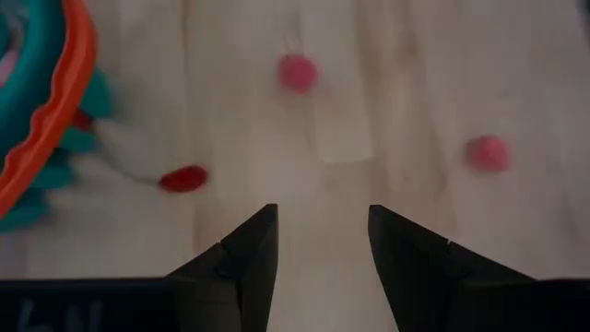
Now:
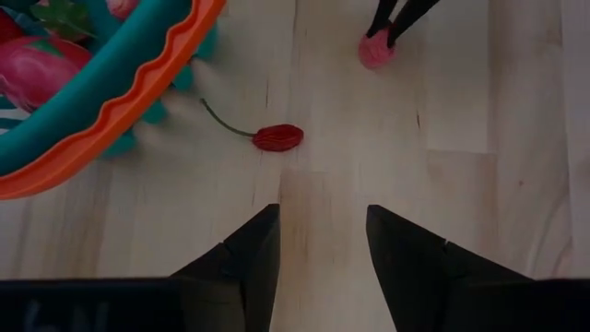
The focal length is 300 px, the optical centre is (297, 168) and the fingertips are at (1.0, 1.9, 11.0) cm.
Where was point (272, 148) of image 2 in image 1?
[182, 189]
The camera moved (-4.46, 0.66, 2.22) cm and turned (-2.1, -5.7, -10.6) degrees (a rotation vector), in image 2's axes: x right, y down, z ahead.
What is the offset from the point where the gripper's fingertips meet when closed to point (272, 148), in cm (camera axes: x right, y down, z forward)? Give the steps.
In image 1: (182, 189)
Lens distortion: small
Corrected for the turn = (182, 189) rotated by (2.1, 5.7, 10.6) degrees = (214, 159)
Disparity in x = 214 - 272 = -58 px
Pixels from centre = 214 - 297 = -83 px
Depth = (focal length * move right - pixels from centre * move ahead) / disparity = (300 * (-4.46) - (-83) * 2.22) / (-58) = (-1338 - (-184.26)) / (-58) = -1153.74 / (-58) = 19.9 cm
Right of the camera = (x - centre x) * depth / focal length = (272 - 297) * 19.9 / 300 = -1.7 cm
Down from the camera = (y - centre y) * depth / focal length = (148 - 168) * 19.9 / 300 = -1.3 cm
Offset = (right, down, depth) - fingertips = (-1.7, -1.3, 19.9) - (1.0, 1.9, 11.0) = (-2.7, -3.2, 8.9) cm
Between the fingers? no
